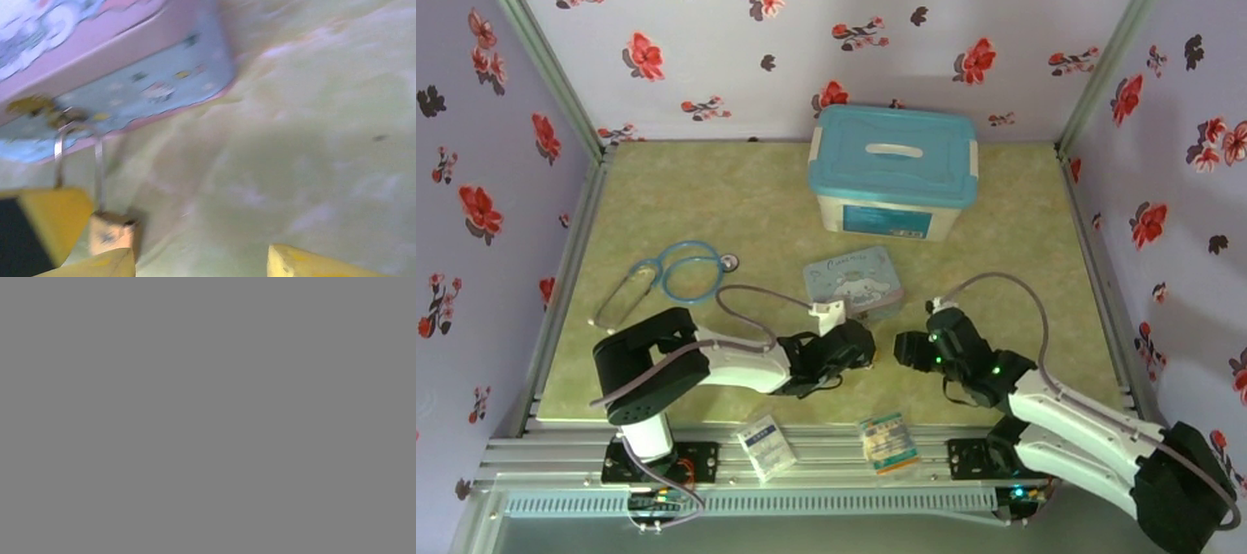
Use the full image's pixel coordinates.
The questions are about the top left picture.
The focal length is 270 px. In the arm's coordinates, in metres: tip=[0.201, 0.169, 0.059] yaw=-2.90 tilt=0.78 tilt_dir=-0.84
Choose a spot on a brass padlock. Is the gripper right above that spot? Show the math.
Brass padlock: at (114, 232)
Where the gripper would land: (241, 245)
Offset right in the picture ≈ -0.069 m
Offset up in the picture ≈ 0.008 m
Picture right, in the arm's axes = (cos(yaw), sin(yaw)) = (cos(-2.90), sin(-2.90)) = (-0.971, -0.239)
Picture up, in the arm's axes = (-sin(yaw), cos(yaw)) = (0.239, -0.971)
Move = offset right × picture right + offset up × picture up = -0.069 × (-0.971, -0.239) + 0.008 × (0.239, -0.971) = (0.069, 0.009) m
Target = tip + move = (0.201, 0.169) + (0.069, 0.009) = (0.270, 0.178) m
Distance to move = √(0.069² + 0.009²) = 0.070 m
Lined up (within 0.02 m)? 0.070 ≥ 0.02, so no
